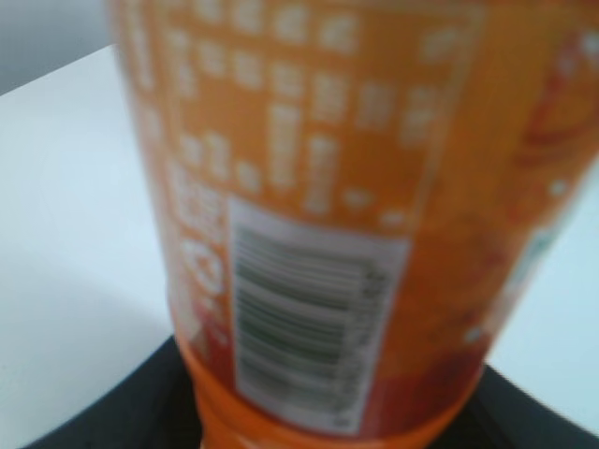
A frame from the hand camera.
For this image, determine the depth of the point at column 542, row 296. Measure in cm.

22.1 cm

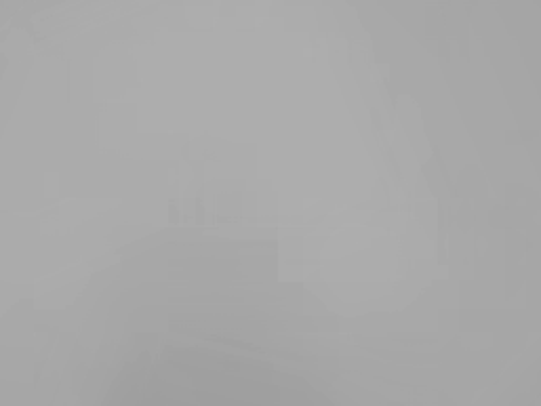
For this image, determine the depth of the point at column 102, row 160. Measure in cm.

53.5 cm

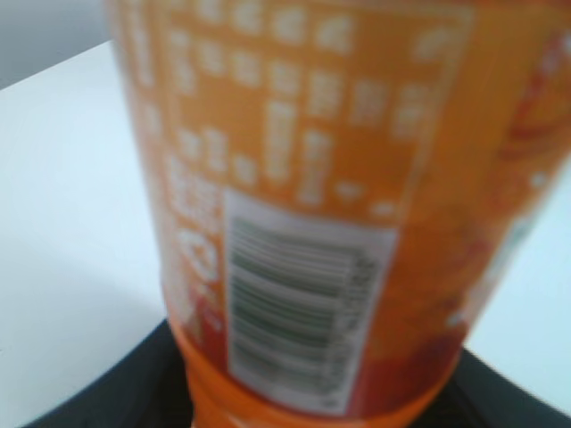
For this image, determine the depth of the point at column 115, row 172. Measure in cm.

27.4 cm

